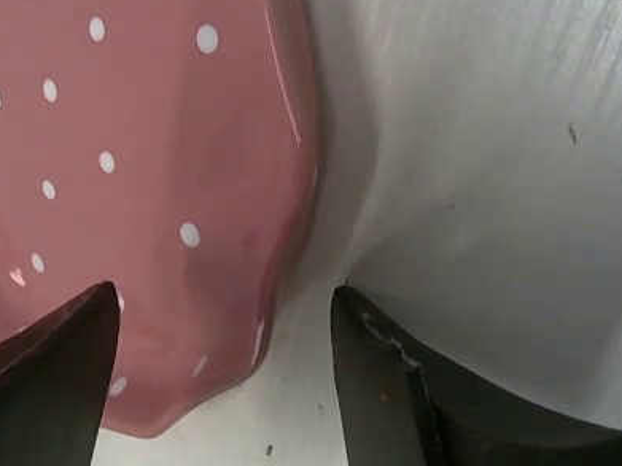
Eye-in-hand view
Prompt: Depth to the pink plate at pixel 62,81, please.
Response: Depth: 0.173 m.

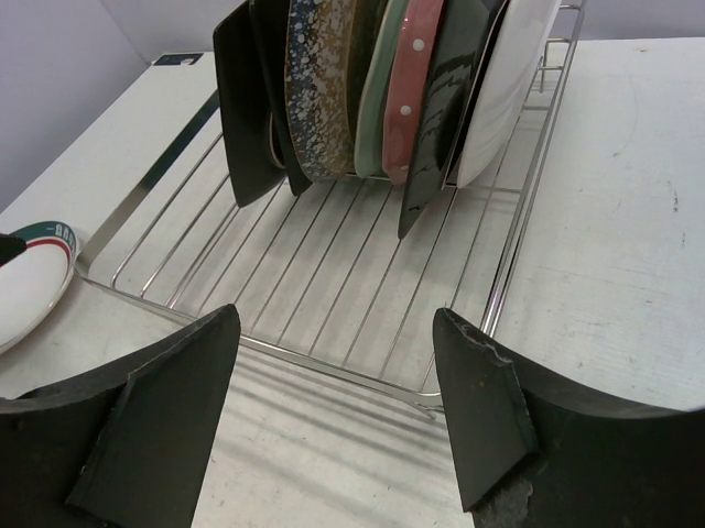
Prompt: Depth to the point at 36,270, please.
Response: Depth: 0.523 m.

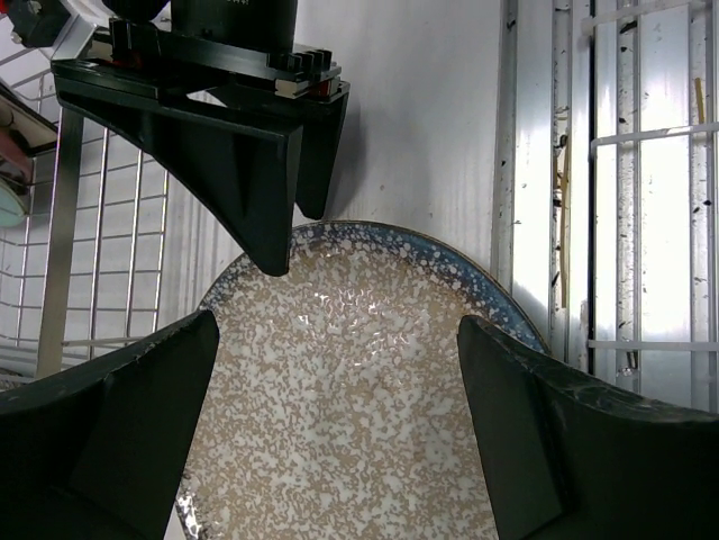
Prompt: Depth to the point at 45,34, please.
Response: Depth: 0.215 m.

